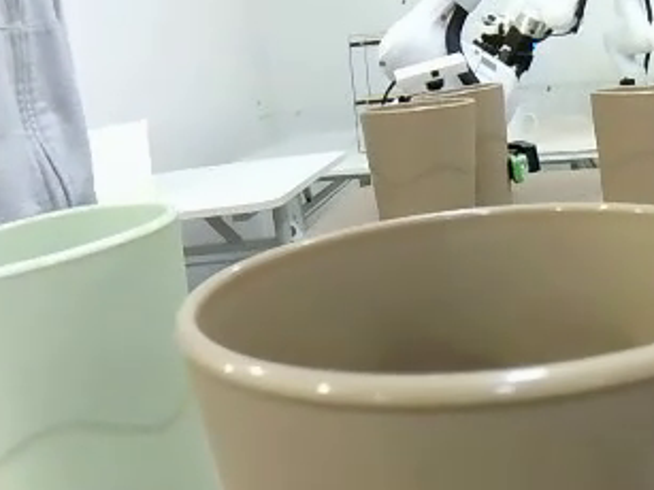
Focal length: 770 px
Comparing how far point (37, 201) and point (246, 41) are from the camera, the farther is point (246, 41).
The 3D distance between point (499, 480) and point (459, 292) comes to 7 cm.
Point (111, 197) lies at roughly 157 cm from the camera.
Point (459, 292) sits 13 cm from the camera.
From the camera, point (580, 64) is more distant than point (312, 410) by 307 cm.
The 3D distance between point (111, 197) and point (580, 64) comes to 228 cm.
